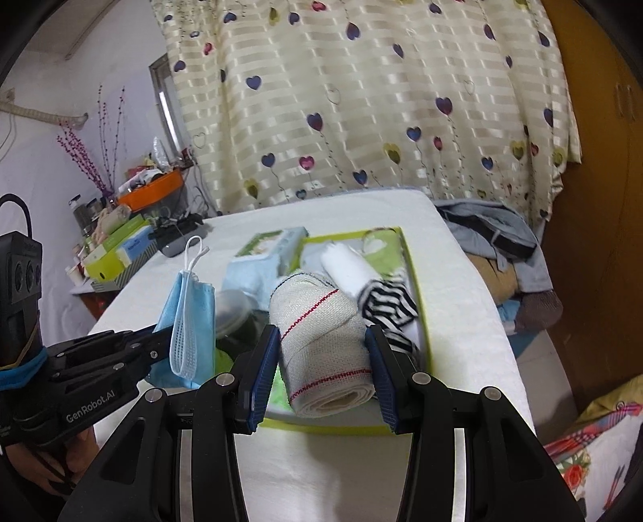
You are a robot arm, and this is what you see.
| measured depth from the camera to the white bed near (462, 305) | 24 cm. |
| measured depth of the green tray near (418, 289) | 24 cm. |
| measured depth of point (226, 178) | 73 cm. |
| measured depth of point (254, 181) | 76 cm. |
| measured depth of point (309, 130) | 71 cm. |
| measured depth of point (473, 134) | 60 cm. |
